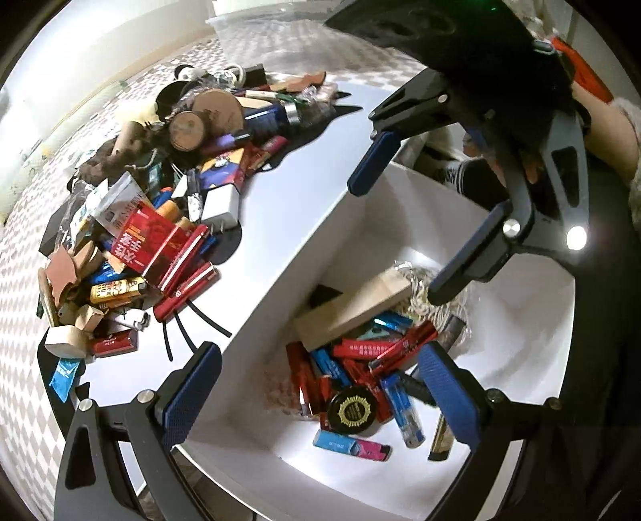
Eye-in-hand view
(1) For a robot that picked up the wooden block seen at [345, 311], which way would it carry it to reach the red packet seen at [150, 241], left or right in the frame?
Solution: left
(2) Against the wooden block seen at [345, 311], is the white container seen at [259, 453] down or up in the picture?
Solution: down
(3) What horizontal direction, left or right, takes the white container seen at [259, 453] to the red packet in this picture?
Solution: left
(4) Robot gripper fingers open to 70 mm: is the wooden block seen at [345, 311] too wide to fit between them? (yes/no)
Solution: no
